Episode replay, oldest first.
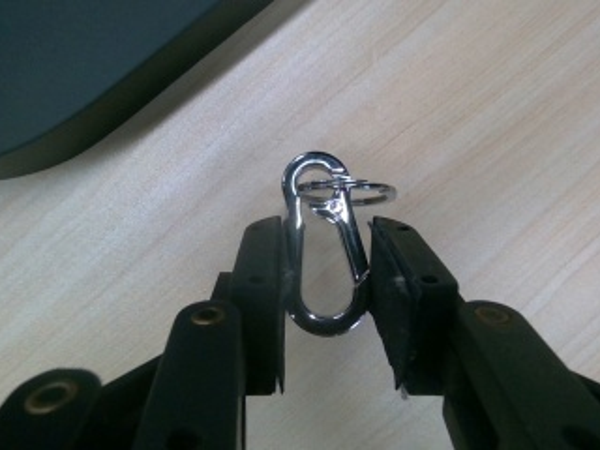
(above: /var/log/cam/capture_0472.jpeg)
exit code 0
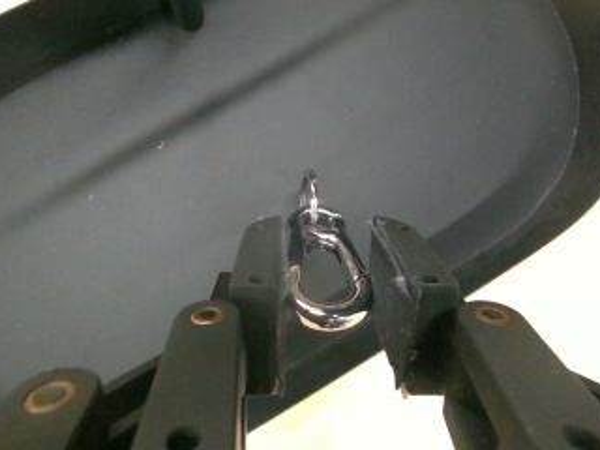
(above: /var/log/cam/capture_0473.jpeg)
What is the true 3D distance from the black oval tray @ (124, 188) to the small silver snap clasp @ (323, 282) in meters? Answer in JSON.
{"value_m": 0.085}
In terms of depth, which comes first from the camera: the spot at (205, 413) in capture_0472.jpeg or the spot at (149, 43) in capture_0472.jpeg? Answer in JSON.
{"value": "spot at (205, 413) in capture_0472.jpeg"}
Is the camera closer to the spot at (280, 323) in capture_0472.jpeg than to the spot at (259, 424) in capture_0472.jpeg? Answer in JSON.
{"value": true}
